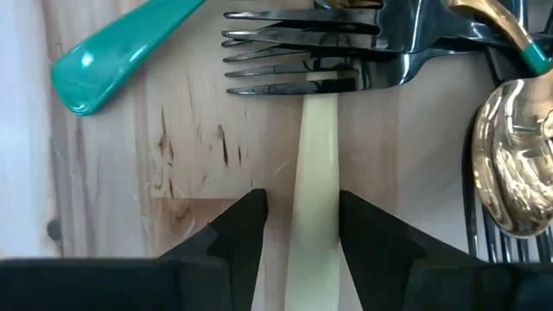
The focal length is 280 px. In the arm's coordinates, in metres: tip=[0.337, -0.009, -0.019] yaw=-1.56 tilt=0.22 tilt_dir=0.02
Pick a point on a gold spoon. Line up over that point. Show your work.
Gold spoon: at (511, 164)
Spot straight below the gripper: (302, 202)
Error right in the picture ~ 0.062 m
Error up in the picture ~ 0.019 m
Picture right, in the arm's axes = (cos(yaw), sin(yaw)) = (cos(-1.56), sin(-1.56)) = (0.011, -1.000)
Picture up, in the arm's axes = (-sin(yaw), cos(yaw)) = (1.000, 0.011)
Move = error right * picture right + error up * picture up = 0.062 * (0.011, -1.000) + 0.019 * (1.000, 0.011) = (0.020, -0.062) m
Target = tip + move = (0.337, -0.009) + (0.020, -0.062) = (0.357, -0.071) m
Length of the move = sqrt(0.020**2 + (-0.062)**2) = 0.065 m
Lined up to begin with (within 0.02 m)? 0.065 >= 0.02, so no
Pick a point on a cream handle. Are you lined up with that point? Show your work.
Cream handle: at (315, 173)
Spot straight below the gripper: (302, 202)
Error right in the picture ~ 0.002 m
Error up in the picture ~ 0.015 m
Picture right, in the arm's axes = (cos(yaw), sin(yaw)) = (cos(-1.56), sin(-1.56)) = (0.011, -1.000)
Picture up, in the arm's axes = (-sin(yaw), cos(yaw)) = (1.000, 0.011)
Move = error right * picture right + error up * picture up = 0.002 * (0.011, -1.000) + 0.015 * (1.000, 0.011) = (0.015, -0.002) m
Target = tip + move = (0.337, -0.009) + (0.015, -0.002) = (0.352, -0.011) m
Length of the move = sqrt(0.015**2 + (-0.002)**2) = 0.015 m
Lined up (within 0.02 m)? 0.015 < 0.02, so yes
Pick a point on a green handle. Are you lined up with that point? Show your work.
Green handle: at (112, 56)
Spot straight below the gripper: (302, 202)
Error right in the picture ~ -0.062 m
Error up in the picture ~ 0.053 m
Picture right, in the arm's axes = (cos(yaw), sin(yaw)) = (cos(-1.56), sin(-1.56)) = (0.011, -1.000)
Picture up, in the arm's axes = (-sin(yaw), cos(yaw)) = (1.000, 0.011)
Move = error right * picture right + error up * picture up = -0.062 * (0.011, -1.000) + 0.053 * (1.000, 0.011) = (0.052, 0.063) m
Target = tip + move = (0.337, -0.009) + (0.052, 0.063) = (0.389, 0.054) m
Length of the move = sqrt(0.052**2 + 0.063**2) = 0.082 m
Lined up (within 0.02 m)? 0.082 >= 0.02, so no
